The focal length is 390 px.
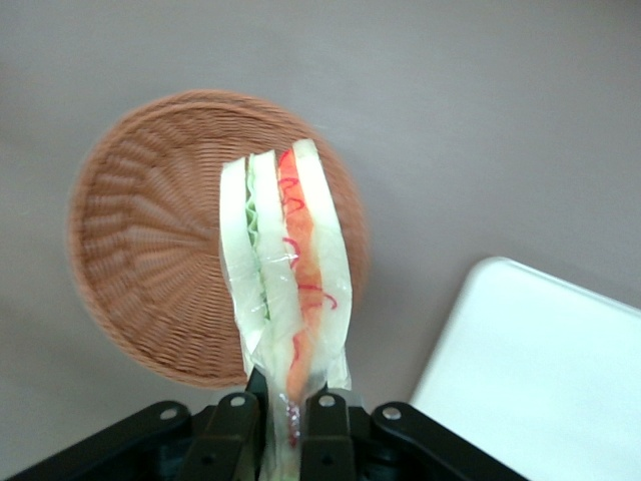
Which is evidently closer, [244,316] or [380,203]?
[244,316]

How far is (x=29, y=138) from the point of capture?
41.9 centimetres

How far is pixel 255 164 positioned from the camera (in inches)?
7.26

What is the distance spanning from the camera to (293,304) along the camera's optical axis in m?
0.150

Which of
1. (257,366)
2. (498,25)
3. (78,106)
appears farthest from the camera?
(78,106)

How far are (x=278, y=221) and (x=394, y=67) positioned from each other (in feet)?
0.981

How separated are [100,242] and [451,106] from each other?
15.27 inches

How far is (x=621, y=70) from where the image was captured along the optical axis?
0.389 m

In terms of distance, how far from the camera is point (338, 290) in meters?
0.152

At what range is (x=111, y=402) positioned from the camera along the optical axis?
18.36 inches

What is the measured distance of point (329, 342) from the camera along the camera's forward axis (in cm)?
14.4

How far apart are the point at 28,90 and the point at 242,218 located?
39.5cm

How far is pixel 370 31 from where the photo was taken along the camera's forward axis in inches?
15.38

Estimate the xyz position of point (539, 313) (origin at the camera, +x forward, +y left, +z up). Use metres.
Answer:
(0.429, -0.240, -0.075)

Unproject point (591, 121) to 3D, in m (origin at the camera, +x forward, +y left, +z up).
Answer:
(0.398, -0.276, 0.128)

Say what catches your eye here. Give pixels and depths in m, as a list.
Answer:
- sandwich [287,277]: 0.156 m
- cream-white tray [551,381]: 0.441 m
- round reddish-brown wicker basket [140,241]: 0.421 m

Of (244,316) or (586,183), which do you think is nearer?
(244,316)

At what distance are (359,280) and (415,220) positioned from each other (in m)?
0.099
